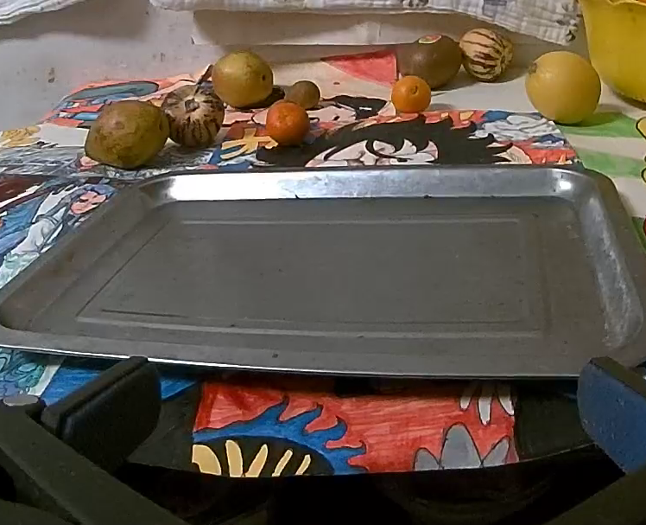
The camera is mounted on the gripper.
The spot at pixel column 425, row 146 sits 46 cm from the camera.
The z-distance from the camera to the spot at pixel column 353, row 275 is 32 cm.
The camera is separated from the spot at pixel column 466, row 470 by 20 cm.
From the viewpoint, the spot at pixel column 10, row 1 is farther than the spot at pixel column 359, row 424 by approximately 42 cm.
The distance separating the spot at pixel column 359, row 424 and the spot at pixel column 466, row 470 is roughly 5 cm.
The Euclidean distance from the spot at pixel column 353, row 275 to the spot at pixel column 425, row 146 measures 17 cm.
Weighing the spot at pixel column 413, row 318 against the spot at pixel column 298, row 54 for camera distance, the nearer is the spot at pixel column 413, row 318.
